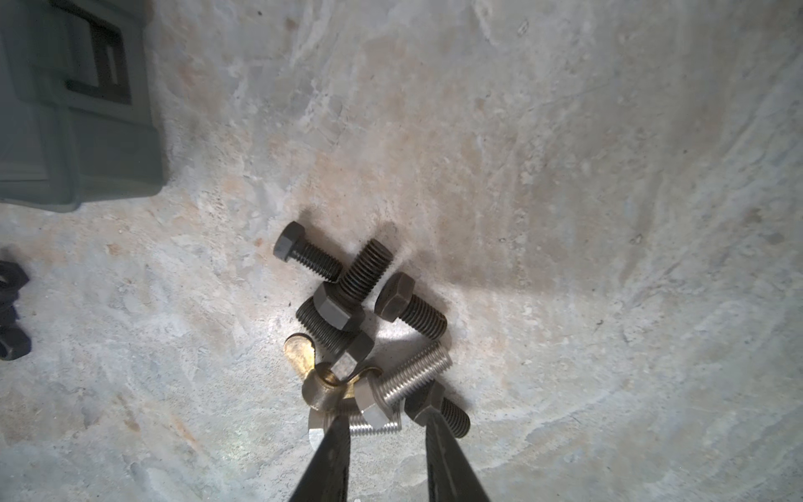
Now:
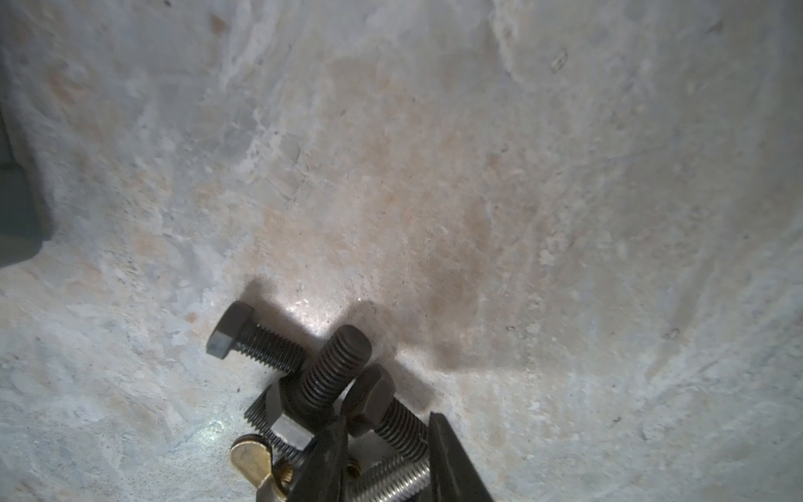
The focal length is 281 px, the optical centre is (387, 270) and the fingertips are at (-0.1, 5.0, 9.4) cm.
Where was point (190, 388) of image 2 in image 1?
[253, 304]
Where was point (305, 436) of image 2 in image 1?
[344, 315]
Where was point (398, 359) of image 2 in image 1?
[414, 271]
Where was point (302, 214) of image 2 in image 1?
[342, 154]
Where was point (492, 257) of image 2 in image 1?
[484, 179]
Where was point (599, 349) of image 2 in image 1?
[577, 256]
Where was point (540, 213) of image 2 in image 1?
[518, 142]
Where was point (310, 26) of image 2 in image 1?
[351, 20]
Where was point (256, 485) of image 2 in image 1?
[302, 377]
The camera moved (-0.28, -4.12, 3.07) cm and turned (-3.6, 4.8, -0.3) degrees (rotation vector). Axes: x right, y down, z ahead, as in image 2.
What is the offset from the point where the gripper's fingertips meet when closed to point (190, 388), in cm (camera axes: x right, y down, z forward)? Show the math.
In image 1: (253, 304)
Lens distortion: small
Corrected for the turn = (253, 304) rotated by (3.6, -4.8, 0.3) degrees = (224, 287)
Disparity in y = 287 - 388 = -101 px
Pixels from centre = 287 - 270 = 17 px
Depth = (focal length · move down - pixels from centre · move ahead) / disparity = (281 · (-4.12) - 17 · 3.07) / (-101) = (-1157.72 - 52.19) / (-101) = -1209.91 / (-101) = 12.0 cm
Right of the camera ≈ -8.4 cm
Down from the camera ≈ 4.7 cm
Offset = (right, down, depth) - fingertips = (-8.4, 4.7, 12.0) - (-0.1, 5.0, 9.4) = (-8.3, -0.3, 2.6) cm
Between the fingers? no
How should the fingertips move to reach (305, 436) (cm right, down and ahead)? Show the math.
In image 1: (344, 315)
Lens distortion: small
Corrected for the turn = (344, 315) rotated by (3.6, -4.8, 0.3) degrees = (320, 297)
Disparity in y = 297 - 436 = -139 px
Pixels from centre = 297 - 270 = 27 px
Depth = (focal length · move down - pixels from centre · move ahead) / disparity = (281 · (-4.12) - 27 · 3.07) / (-139) = (-1157.72 - 82.89) / (-139) = -1240.61 / (-139) = 8.9 cm
Right of the camera ≈ -2.6 cm
Down from the camera ≈ 4.9 cm
Offset = (right, down, depth) - fingertips = (-2.6, 4.9, 8.9) - (-0.1, 5.0, 9.4) = (-2.5, -0.1, -0.5) cm
Between the fingers? maybe
